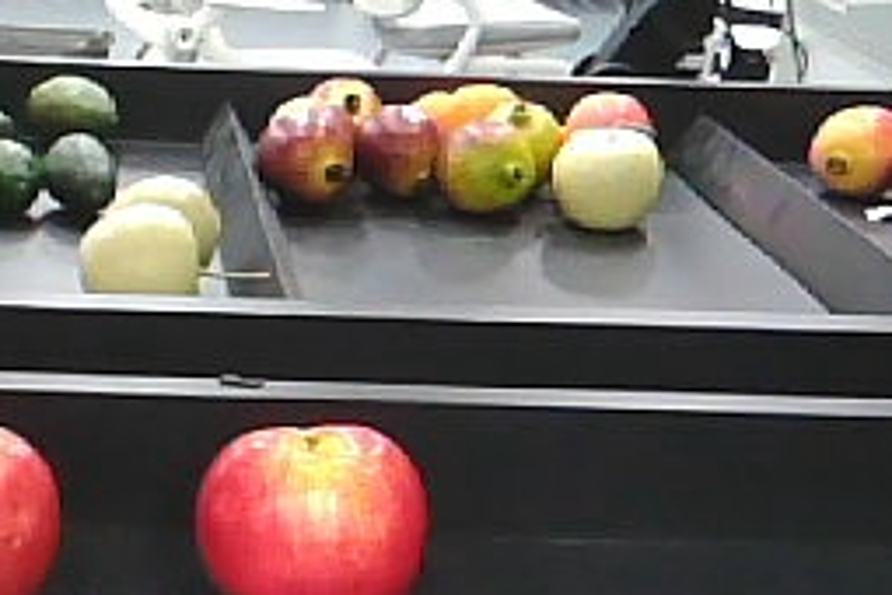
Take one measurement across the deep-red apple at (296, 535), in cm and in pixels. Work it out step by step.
True size ≈ 9.5 cm
Edge pixels: (197, 535), (425, 535)
Size in the image = 425 - 197 = 228 px
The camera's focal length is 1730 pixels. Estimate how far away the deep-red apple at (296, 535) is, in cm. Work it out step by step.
Depth = focal length * true size / size in the image = 1730 * 9.5 / 228 = 72.1 cm
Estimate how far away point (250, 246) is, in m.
1.163
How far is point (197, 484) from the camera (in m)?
0.825
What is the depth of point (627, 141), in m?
1.326
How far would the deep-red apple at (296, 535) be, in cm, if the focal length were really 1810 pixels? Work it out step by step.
Depth = focal length * true size / size in the image = 1810 * 9.5 / 228 = 75.4 cm
